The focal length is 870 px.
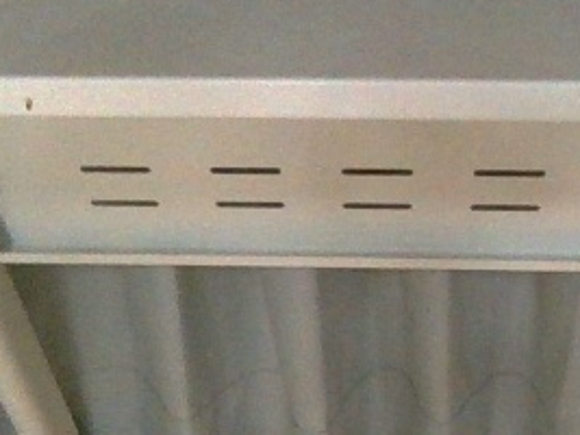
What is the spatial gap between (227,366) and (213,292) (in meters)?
0.08

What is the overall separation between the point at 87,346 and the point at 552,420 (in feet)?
1.31

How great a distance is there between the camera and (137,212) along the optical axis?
0.60 m

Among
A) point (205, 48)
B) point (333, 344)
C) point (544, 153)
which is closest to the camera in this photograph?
point (205, 48)

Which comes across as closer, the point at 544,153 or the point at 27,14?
the point at 27,14

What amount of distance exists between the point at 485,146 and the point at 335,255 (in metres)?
0.13

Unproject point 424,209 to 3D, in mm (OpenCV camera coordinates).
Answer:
(93, -5, 591)

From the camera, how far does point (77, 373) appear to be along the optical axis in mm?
761

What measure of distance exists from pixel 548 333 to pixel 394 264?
0.17 meters

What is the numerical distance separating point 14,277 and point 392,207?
1.069 feet

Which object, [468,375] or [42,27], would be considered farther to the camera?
[468,375]

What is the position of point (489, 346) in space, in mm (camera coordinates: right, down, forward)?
(168, 108, 712)

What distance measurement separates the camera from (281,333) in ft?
2.29

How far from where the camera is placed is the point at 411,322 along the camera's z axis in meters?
0.69

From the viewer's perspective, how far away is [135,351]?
750mm

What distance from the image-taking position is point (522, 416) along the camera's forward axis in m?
0.73

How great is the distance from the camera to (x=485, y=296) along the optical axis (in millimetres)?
684

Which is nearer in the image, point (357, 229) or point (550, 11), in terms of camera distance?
point (550, 11)

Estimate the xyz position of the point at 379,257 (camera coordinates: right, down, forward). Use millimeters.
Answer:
(64, 29, 613)

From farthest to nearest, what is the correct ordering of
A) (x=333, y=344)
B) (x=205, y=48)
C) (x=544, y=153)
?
(x=333, y=344), (x=544, y=153), (x=205, y=48)

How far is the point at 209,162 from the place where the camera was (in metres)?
0.57

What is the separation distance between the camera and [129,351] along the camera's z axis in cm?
75.2

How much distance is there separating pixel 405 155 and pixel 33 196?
0.25 meters
